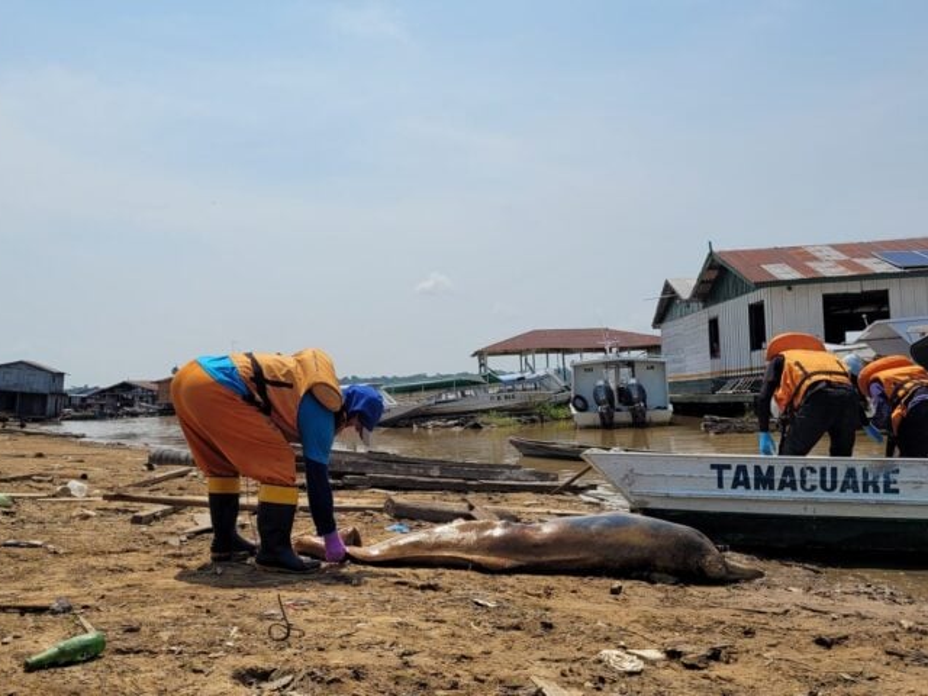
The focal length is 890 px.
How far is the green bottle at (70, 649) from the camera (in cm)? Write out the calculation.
Endpoints: (23, 663), (107, 642)
True size ≈ 36.3 cm
Size in pixels = sqrt((107 - 23)^2 + (663 - 642)^2) = 87 px
Depth = focal length * true size / size in pixels = 890 * 36.3 / 87 = 371.3 cm
